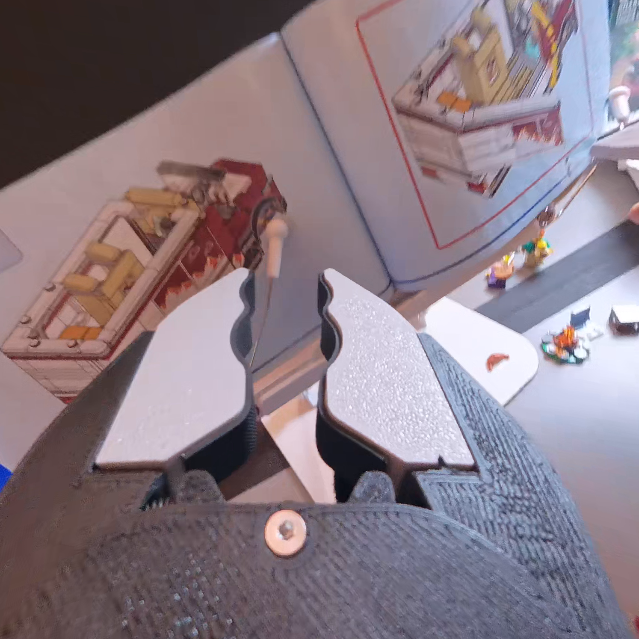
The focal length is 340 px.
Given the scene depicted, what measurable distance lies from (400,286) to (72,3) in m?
0.172

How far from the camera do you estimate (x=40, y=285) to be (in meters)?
0.122

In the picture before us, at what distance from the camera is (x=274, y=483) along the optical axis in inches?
12.21

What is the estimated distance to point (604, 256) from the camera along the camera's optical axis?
0.355 meters

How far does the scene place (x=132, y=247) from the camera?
13.0 centimetres

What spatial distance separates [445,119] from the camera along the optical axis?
15.3 cm

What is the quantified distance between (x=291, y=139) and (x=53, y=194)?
9.4cm

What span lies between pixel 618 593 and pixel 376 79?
0.295 m

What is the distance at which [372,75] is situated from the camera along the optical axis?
134 millimetres

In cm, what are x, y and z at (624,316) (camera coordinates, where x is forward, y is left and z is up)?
(29.9, -24.0, 0.5)

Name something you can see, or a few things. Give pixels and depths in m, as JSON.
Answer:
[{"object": "white base plate", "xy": [499, 335], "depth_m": 0.331}, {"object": "open instruction booklet", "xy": [232, 135], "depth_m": 0.130}]

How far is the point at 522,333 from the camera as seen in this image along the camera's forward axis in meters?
0.330

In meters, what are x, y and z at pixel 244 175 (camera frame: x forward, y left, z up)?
(0.136, 0.032, 0.060)

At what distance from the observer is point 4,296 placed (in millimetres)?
118

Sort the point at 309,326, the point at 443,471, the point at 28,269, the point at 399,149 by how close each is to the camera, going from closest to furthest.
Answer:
the point at 443,471 → the point at 28,269 → the point at 399,149 → the point at 309,326

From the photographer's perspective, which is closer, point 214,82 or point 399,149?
point 214,82

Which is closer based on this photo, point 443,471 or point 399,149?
point 443,471

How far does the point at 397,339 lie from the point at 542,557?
0.164 ft
